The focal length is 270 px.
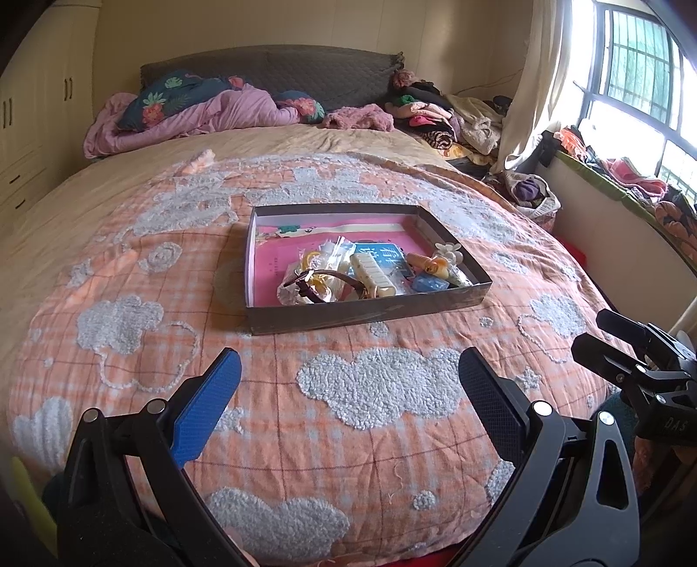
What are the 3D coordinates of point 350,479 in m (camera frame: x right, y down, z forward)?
(0.002, 0.162, 0.173)

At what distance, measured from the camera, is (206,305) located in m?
0.280

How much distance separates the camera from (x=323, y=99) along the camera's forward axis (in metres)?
1.685

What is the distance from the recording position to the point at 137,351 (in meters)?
0.217

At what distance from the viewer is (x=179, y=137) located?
3.687ft

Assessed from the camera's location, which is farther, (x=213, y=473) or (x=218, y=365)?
(x=213, y=473)

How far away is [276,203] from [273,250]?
162 mm

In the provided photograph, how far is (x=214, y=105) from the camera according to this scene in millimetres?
1111

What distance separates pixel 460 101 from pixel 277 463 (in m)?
2.240

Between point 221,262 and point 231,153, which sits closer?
point 221,262

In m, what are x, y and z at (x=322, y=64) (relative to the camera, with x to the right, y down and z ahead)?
(-0.195, -1.599, 1.538)

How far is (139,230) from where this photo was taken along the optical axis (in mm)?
385

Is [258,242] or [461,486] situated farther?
[258,242]

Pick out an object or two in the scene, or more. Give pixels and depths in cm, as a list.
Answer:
- box (366,312): 28.3 cm
- quilt (370,436): 20.1 cm

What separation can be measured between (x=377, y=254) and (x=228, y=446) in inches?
12.27

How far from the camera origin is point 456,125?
1497 millimetres

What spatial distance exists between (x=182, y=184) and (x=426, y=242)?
0.580 metres

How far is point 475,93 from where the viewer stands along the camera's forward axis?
176.3cm
